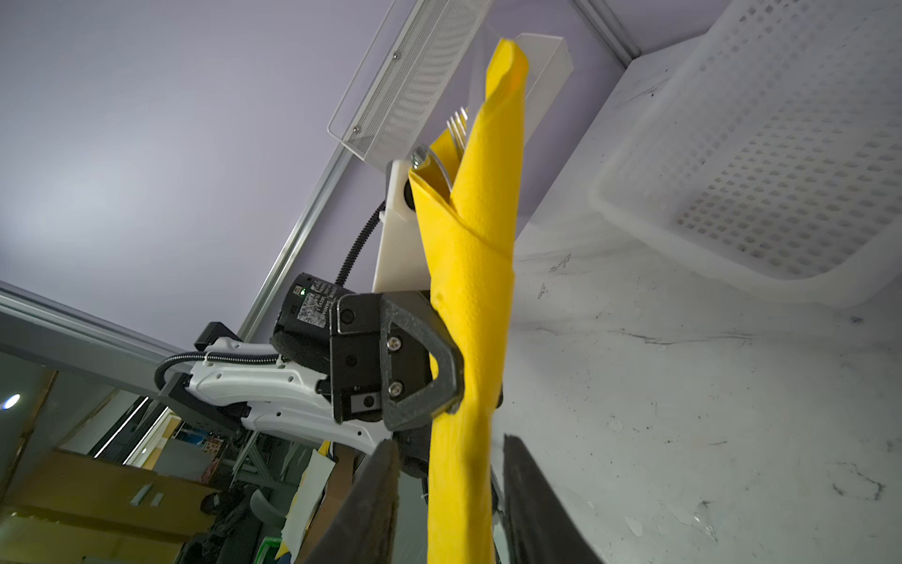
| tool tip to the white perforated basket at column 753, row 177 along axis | 11.1 inches |
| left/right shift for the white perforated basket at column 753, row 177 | 13.3 inches to the right |
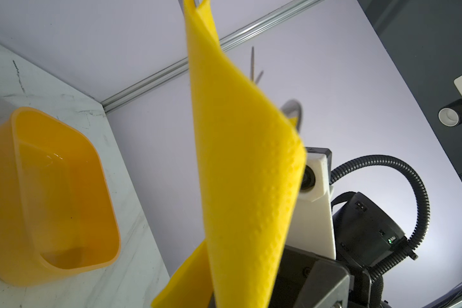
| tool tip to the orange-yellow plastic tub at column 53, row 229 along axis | 8.2 inches |
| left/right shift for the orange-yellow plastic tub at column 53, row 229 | 11.6 inches to the left |
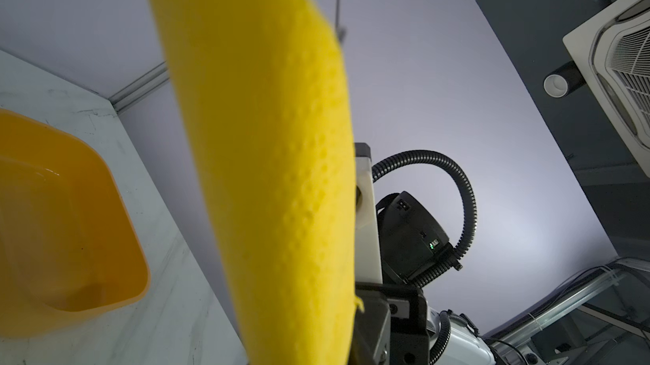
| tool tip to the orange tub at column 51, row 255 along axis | 8.2 inches |
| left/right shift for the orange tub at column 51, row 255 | 12.9 inches to the left |
